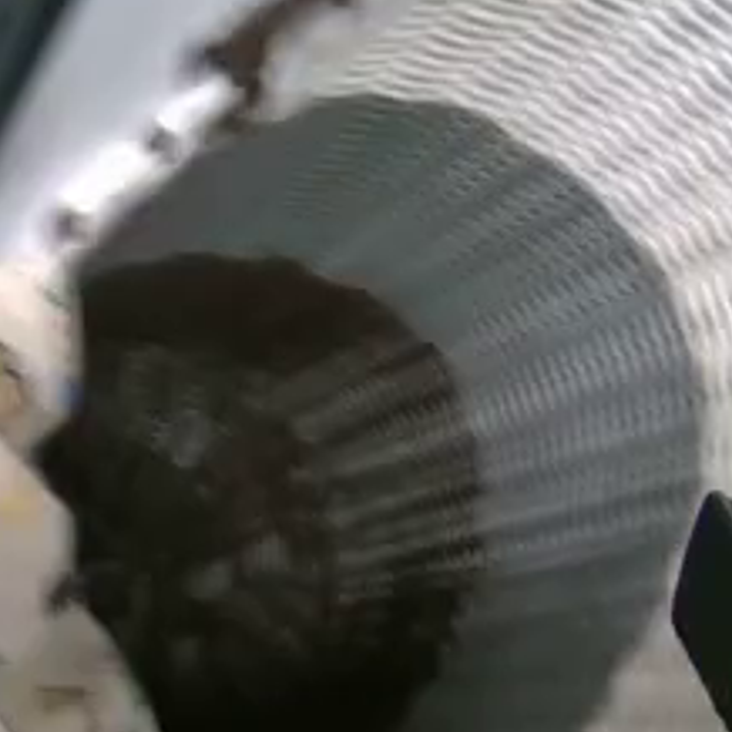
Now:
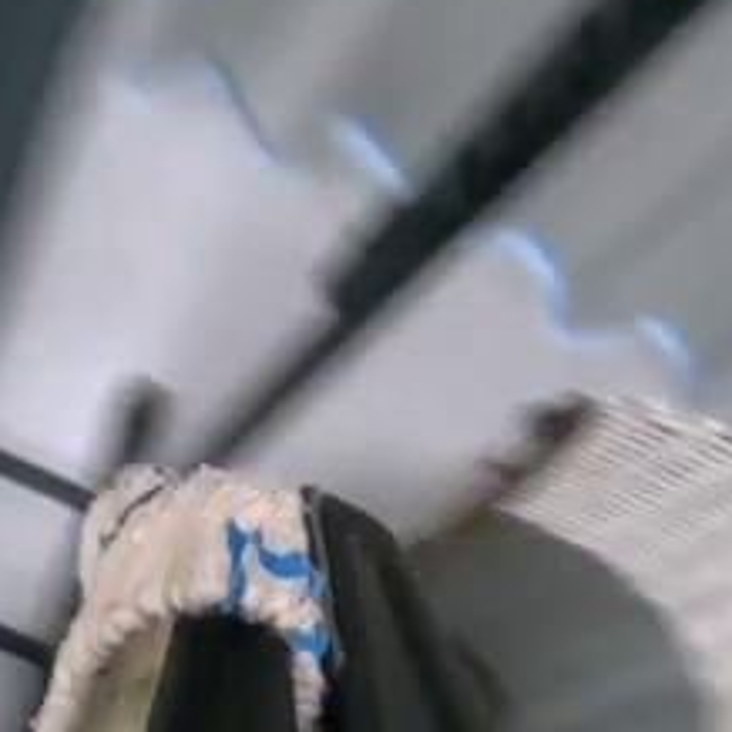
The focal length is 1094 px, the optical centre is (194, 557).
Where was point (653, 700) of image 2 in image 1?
[630, 383]
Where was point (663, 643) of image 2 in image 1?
[651, 306]
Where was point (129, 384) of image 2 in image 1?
out of view
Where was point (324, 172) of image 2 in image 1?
out of view
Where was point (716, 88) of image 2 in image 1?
out of view
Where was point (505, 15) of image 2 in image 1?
out of view
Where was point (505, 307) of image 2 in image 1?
out of view
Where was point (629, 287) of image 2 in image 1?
out of view
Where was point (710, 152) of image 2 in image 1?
out of view
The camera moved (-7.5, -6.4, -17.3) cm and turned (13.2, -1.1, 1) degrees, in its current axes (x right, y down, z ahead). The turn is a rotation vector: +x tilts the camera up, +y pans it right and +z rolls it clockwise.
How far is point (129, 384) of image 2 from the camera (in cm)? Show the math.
Match in image 1: out of view, so can't triangulate
Depth ≈ 100.2 cm
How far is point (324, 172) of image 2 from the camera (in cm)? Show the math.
Match in image 1: out of view, so can't triangulate
Depth ≈ 118.5 cm
